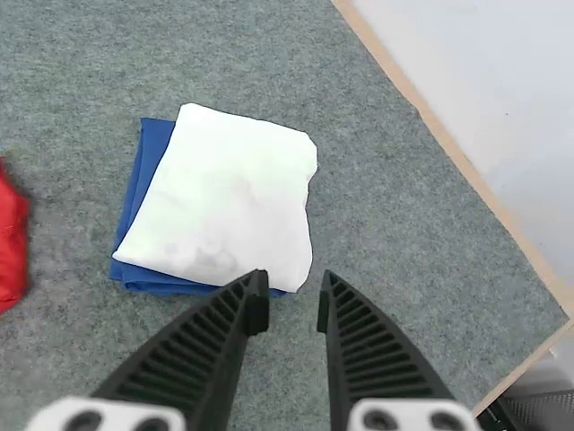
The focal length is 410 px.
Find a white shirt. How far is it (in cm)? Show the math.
Location: (224, 211)
Edge pixels: (206, 283), (250, 119)
Apparent size = √((250 - 206)² + (283 - 119)²) = 170 px
Physical size ≈ 13.5 cm
Depth = focal length × physical size / apparent size = 410 × 13.5 / 170 = 32.6 cm
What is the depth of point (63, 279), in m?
0.285
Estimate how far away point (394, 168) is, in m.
0.400
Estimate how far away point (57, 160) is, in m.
0.312
